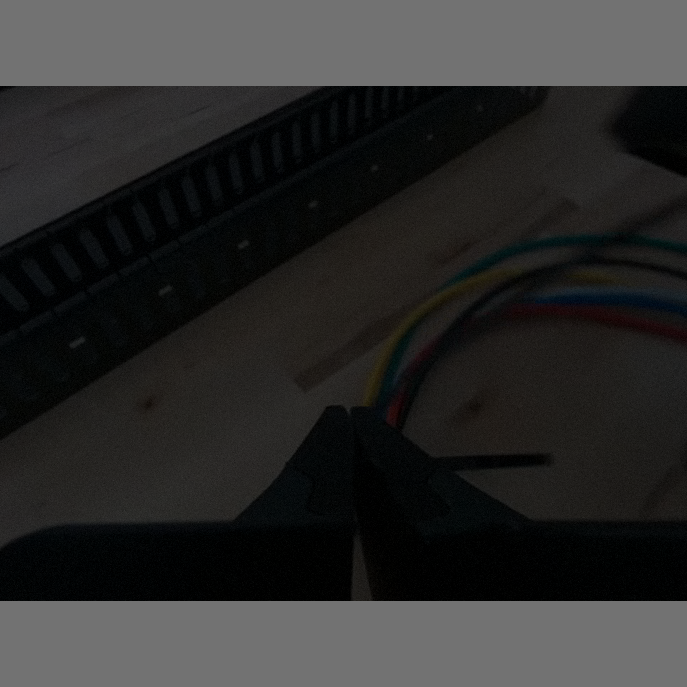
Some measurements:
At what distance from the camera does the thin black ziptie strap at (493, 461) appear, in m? 0.192 metres
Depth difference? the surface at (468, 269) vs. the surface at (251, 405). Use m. 0.048 metres
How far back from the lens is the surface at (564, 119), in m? 0.329 metres
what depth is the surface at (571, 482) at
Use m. 0.189 metres
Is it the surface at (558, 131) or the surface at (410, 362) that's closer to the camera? the surface at (410, 362)
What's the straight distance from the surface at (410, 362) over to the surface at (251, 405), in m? 0.075 metres
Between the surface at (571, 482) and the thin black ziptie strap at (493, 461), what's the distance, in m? 0.031 metres
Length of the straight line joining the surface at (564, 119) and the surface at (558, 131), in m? 0.015 metres
